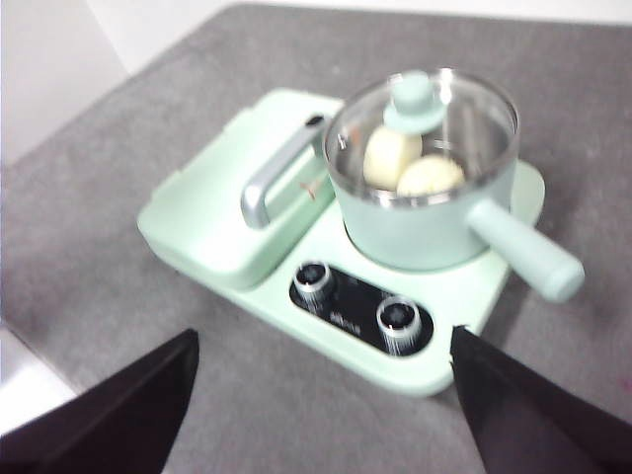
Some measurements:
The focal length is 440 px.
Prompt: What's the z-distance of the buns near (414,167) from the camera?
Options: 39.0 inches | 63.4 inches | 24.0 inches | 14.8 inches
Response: 14.8 inches

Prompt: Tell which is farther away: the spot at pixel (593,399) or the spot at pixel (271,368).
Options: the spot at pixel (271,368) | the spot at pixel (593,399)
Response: the spot at pixel (271,368)

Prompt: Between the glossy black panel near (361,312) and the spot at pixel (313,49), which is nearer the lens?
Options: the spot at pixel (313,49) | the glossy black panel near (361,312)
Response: the glossy black panel near (361,312)

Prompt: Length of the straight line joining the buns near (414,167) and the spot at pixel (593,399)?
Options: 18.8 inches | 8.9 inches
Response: 8.9 inches

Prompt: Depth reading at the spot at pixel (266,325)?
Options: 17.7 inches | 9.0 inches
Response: 17.7 inches

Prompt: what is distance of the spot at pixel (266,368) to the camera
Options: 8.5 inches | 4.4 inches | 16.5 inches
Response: 16.5 inches

